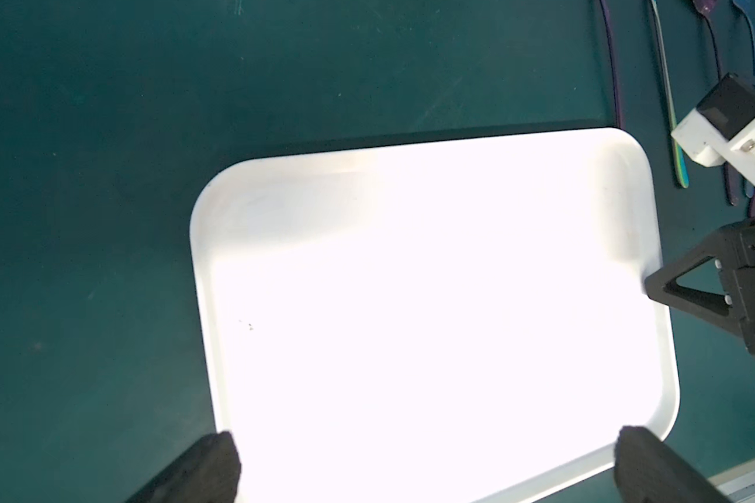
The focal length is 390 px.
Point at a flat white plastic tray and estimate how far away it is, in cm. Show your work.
Position in the image: (420, 287)
Edge pixels: (206, 364), (668, 310)
Apparent size = sqrt((668 - 206)**2 + (364 - 310)**2) = 465 px
Physical size ~ 31.7 cm
Distance = focal length * physical size / apparent size = 390 * 31.7 / 465 = 26.6 cm
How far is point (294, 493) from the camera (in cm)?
22.1
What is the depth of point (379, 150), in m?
0.239
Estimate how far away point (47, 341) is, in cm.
18.7
